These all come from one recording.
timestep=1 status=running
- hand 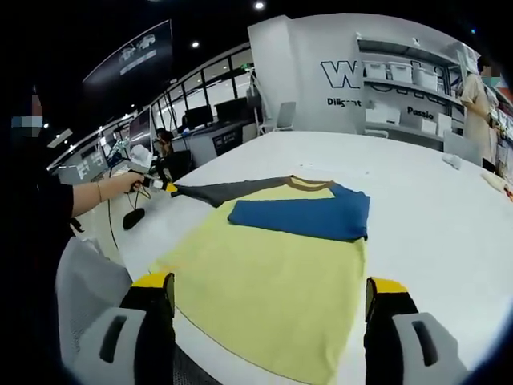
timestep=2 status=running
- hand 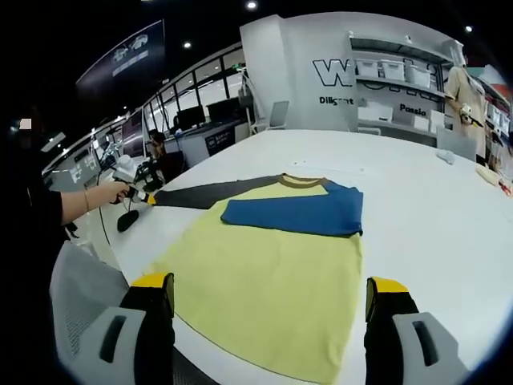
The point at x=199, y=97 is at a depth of 355.3cm.
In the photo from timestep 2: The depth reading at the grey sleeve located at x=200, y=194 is 49.1cm.
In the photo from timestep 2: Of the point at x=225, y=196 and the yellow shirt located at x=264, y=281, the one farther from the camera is the point at x=225, y=196.
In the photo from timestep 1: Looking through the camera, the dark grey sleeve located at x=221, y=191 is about 48.8cm away.
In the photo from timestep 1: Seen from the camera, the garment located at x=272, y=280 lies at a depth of 23.3cm.
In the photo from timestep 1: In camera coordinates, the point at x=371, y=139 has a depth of 78.7cm.
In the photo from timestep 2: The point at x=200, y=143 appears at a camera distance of 208.7cm.
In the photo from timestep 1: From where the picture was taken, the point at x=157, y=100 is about 441.2cm away.
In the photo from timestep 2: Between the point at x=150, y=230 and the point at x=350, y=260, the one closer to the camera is the point at x=350, y=260.
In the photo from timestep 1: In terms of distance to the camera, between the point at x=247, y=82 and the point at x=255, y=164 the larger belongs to the point at x=247, y=82.
